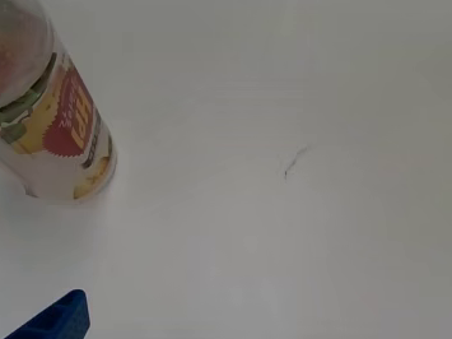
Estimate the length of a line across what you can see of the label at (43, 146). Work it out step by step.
Physical size ≈ 5.5 cm
Edge pixels: (16, 172), (92, 101)
Size in pixels = √((92 − 16)² + (172 − 101)²) = 104 px
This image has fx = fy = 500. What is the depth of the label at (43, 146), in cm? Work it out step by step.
Distance from the camera = focal length × physical size / size in pixels = 500 × 5.5 / 104 = 26.4 cm
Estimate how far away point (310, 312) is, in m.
0.322
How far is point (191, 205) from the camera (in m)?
0.338
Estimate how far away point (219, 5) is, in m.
0.396
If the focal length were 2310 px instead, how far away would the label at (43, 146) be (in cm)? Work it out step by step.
Distance from the camera = focal length × physical size / size in pixels = 2310 × 5.5 / 104 = 122.2 cm
